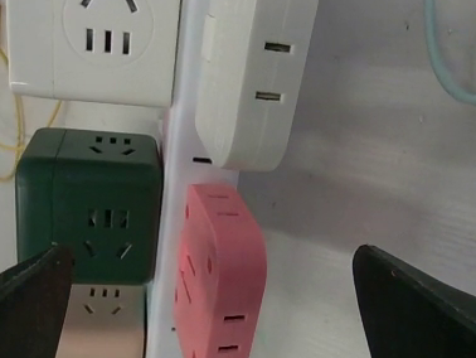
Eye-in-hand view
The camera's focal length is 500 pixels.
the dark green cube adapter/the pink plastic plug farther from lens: The dark green cube adapter.
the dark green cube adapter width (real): 0.055 m.
